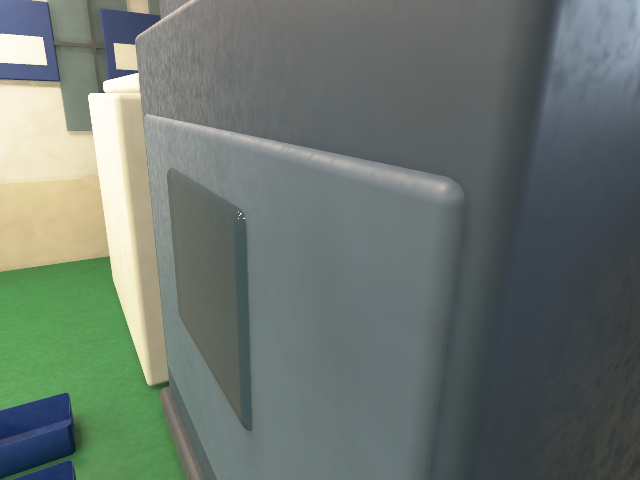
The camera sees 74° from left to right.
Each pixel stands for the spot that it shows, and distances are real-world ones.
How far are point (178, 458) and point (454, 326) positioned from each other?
8.643ft

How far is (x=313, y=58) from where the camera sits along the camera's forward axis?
78.0 centimetres

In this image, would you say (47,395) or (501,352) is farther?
(47,395)

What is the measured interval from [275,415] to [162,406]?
2163mm

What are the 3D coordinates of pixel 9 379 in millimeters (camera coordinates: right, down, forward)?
(-2431, 1092, 3323)

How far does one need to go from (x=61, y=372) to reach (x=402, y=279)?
370.8 cm

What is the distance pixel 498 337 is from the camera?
55.1 cm

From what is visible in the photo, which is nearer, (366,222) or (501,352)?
(501,352)

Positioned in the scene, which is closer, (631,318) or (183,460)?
(631,318)

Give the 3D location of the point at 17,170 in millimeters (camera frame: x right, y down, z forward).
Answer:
(-3666, -842, 5143)

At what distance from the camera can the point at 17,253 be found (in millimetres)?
5358

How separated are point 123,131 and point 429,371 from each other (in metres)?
2.638

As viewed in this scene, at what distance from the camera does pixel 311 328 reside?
2.938 feet

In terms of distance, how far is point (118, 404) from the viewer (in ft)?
10.124

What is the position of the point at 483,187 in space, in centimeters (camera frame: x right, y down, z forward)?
(19.4, -6.2, 50.2)

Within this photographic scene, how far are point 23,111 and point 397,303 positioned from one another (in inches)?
232.44

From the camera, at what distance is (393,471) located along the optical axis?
0.708m

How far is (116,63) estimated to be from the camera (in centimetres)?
531.2

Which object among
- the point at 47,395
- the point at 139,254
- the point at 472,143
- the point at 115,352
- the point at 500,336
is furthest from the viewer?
the point at 115,352

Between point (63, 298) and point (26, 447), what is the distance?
8.224 feet

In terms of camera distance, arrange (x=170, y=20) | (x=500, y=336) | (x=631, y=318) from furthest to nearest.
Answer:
(x=170, y=20) > (x=631, y=318) > (x=500, y=336)

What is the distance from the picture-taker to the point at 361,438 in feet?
2.565

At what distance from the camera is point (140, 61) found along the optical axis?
2220mm
